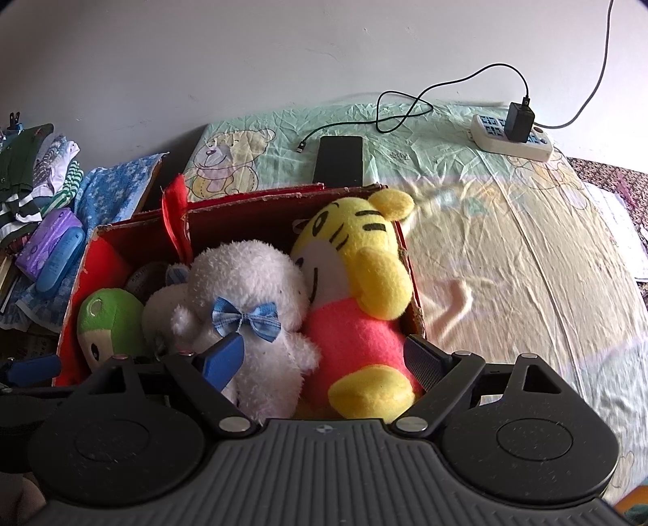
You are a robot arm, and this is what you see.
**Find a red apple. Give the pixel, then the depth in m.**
Not in view

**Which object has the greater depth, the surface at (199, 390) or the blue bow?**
blue bow

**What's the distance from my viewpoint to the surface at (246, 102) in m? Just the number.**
0.570

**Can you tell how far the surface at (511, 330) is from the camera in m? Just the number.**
0.292

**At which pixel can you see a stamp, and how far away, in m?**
Not visible

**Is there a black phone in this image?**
Yes

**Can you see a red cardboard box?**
Yes

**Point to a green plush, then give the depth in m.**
(109, 320), 0.191 meters

